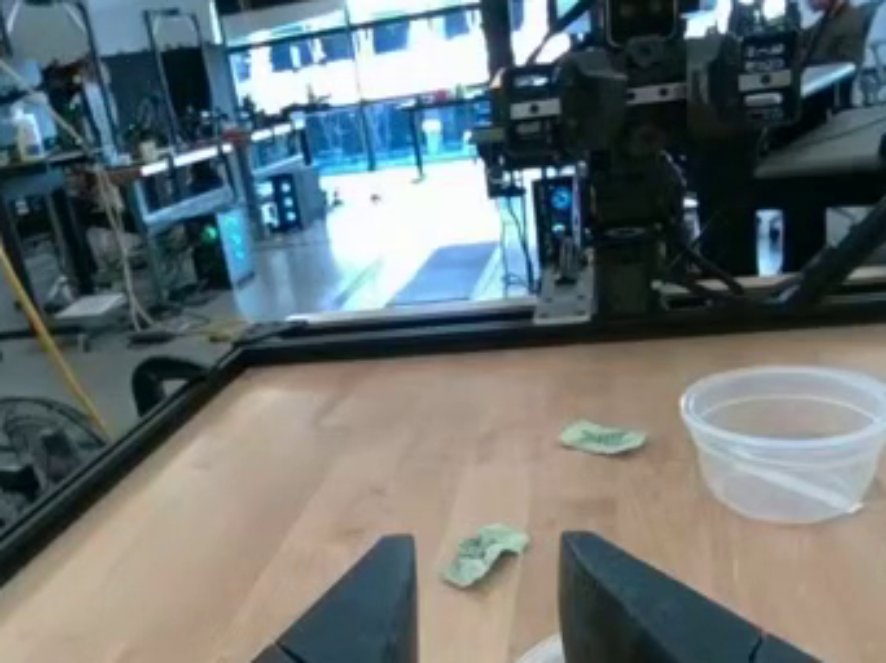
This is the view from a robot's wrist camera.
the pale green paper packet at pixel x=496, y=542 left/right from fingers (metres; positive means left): -0.04
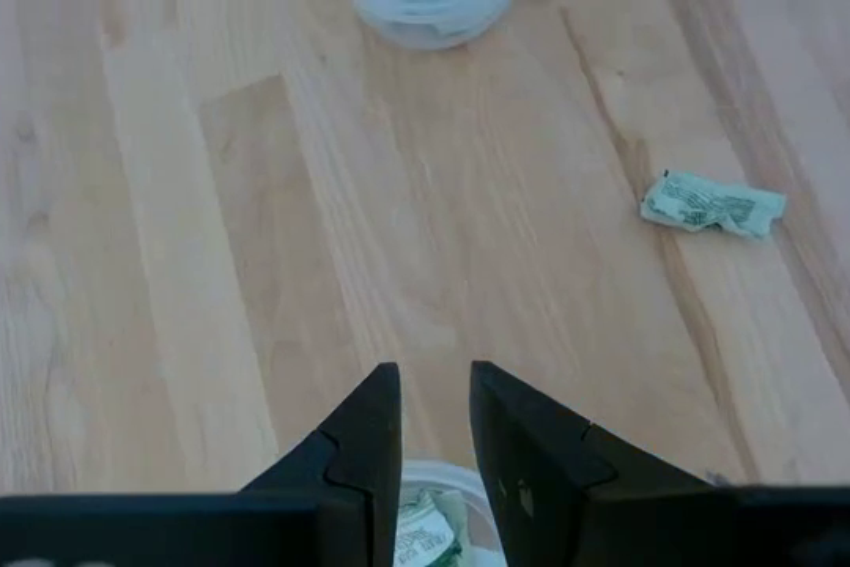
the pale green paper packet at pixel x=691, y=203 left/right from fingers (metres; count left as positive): -0.12
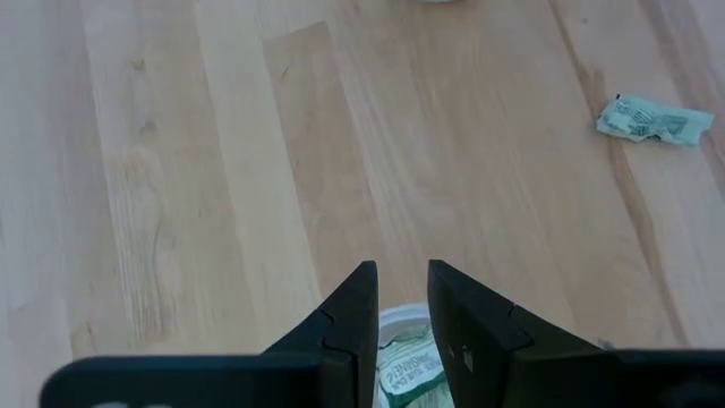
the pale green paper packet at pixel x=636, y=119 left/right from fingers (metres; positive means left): -0.14
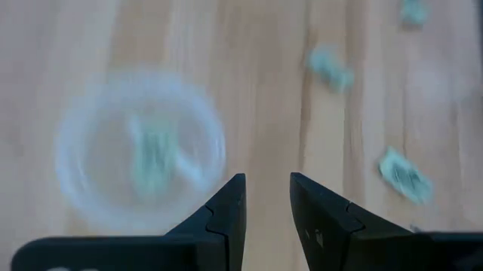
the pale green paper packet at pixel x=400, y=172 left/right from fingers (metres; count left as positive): -0.15
